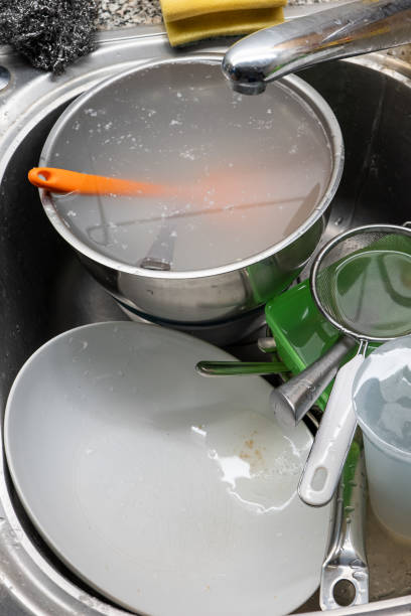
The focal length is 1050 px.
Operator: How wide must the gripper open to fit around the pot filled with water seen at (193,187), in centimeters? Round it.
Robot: 23
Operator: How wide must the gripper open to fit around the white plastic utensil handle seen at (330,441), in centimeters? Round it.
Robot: 2
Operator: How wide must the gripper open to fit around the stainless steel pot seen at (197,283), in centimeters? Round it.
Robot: 20
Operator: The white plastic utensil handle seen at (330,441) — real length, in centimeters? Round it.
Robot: 10
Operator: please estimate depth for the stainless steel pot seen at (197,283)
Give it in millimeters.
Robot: 727
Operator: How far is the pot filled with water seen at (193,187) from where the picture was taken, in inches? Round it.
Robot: 33
